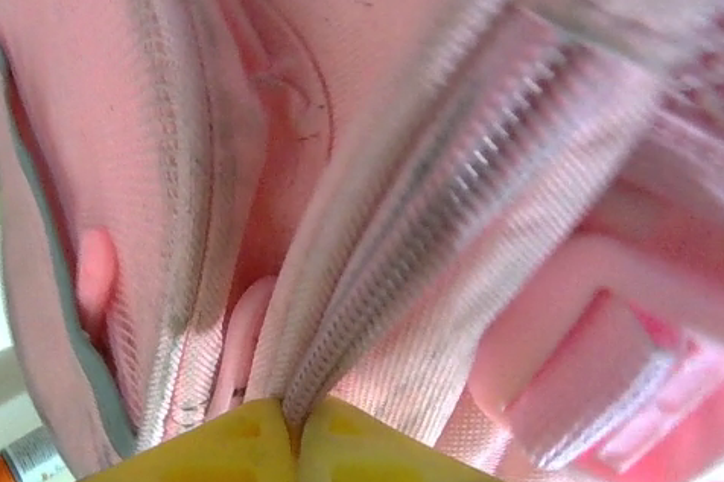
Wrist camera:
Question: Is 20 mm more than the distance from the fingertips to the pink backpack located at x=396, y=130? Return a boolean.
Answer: False

